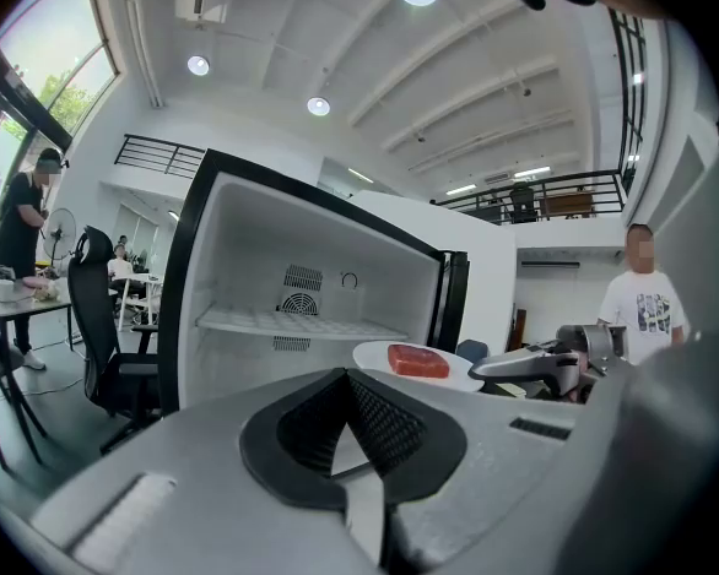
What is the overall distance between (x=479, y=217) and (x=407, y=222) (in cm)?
193.7

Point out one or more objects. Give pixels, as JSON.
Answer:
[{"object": "person", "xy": [638, 308]}, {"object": "plate", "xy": [379, 357]}]

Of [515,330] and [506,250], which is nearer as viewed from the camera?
[506,250]

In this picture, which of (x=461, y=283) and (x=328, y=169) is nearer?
(x=461, y=283)

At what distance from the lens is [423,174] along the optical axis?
6.025 meters

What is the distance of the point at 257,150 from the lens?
10.724 ft

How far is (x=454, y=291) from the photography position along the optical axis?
1.065 feet

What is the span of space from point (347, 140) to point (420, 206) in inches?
145.76

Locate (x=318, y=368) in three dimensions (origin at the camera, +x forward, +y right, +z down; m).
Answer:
(0.447, -0.103, 0.209)

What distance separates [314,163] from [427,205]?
129.88 inches

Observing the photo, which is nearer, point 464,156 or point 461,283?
point 461,283

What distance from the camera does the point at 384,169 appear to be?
5.355 metres

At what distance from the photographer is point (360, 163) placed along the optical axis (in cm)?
485.4

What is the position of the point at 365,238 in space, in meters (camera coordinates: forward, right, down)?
(0.262, 0.008, -0.071)

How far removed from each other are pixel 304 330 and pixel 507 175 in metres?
7.437

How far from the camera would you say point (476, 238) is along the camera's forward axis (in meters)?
2.022

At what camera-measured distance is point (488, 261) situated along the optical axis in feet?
6.182

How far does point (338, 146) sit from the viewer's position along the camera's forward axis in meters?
4.383
